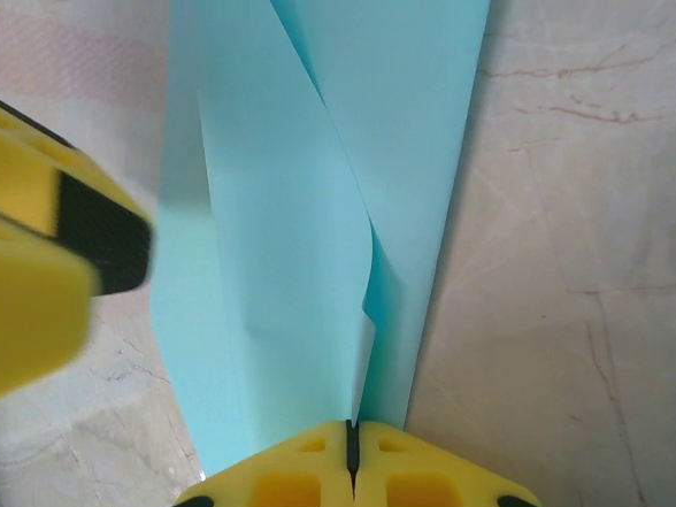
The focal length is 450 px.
Measured from the camera, the turquoise-blue paper located at (319,112) is 88 millimetres away.
In the left-right direction, the turquoise-blue paper located at (319,112) is displaced from the claw by 7 millimetres left.
